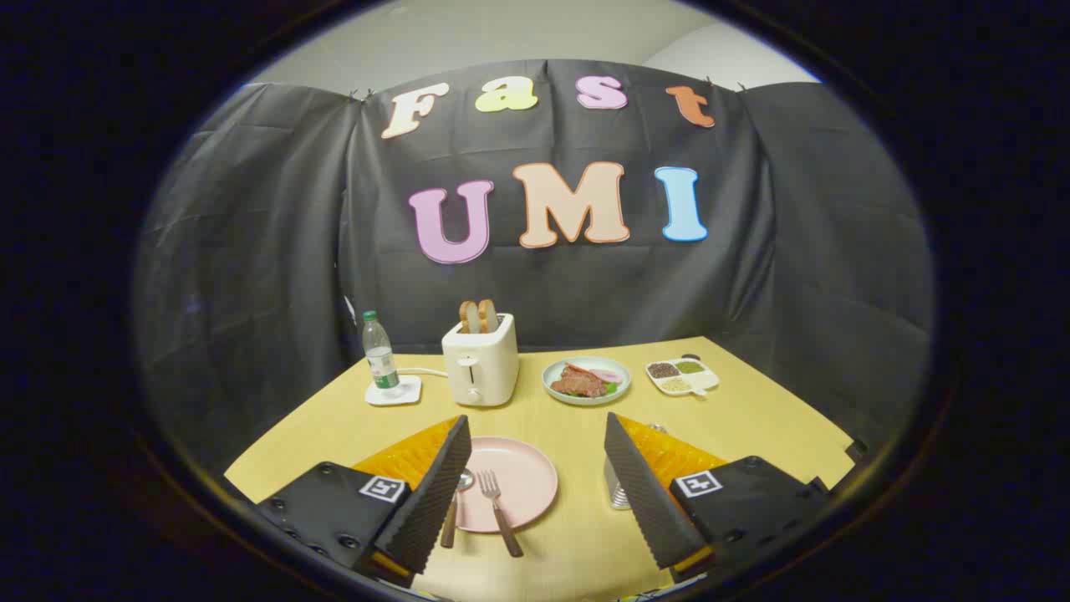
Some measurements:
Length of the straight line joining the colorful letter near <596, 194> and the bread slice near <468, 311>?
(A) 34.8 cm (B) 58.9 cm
(B)
